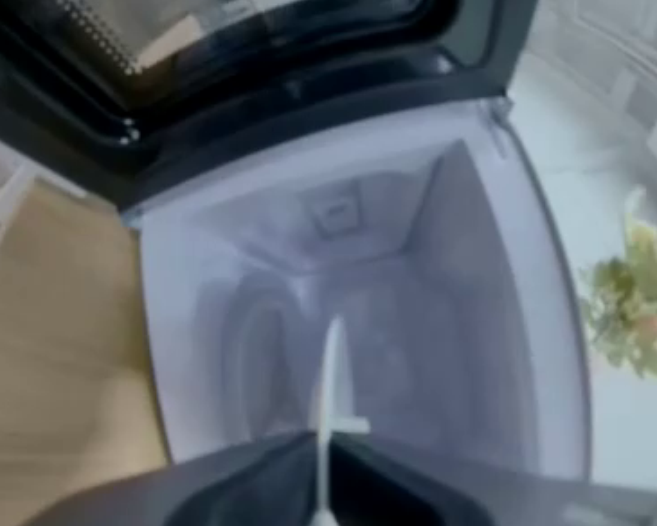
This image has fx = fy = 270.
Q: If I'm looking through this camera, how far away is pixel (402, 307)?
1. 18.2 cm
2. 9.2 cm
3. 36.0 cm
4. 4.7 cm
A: 3
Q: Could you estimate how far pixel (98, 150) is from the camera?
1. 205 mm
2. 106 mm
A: 2
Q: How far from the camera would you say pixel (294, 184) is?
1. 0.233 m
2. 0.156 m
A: 2
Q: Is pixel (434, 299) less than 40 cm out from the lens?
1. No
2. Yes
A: 2
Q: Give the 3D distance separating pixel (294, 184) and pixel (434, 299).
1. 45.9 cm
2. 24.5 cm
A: 2
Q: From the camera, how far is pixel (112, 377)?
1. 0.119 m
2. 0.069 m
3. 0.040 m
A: 1
